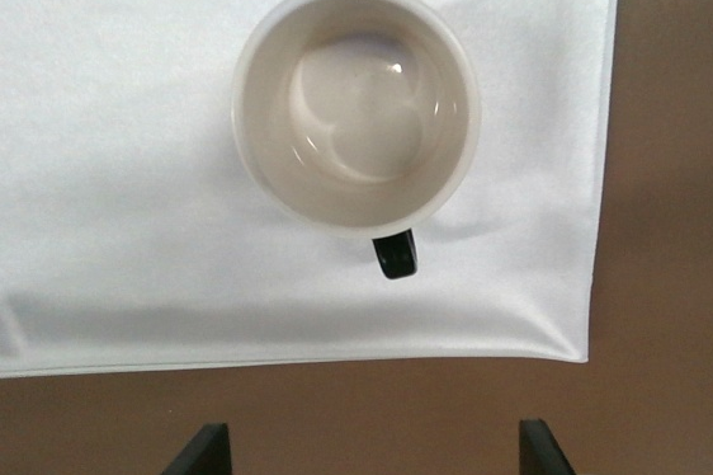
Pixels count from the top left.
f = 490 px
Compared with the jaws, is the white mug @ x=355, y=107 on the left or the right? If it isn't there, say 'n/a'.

left

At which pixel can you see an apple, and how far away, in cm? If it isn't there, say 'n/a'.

n/a

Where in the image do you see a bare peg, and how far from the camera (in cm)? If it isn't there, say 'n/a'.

n/a

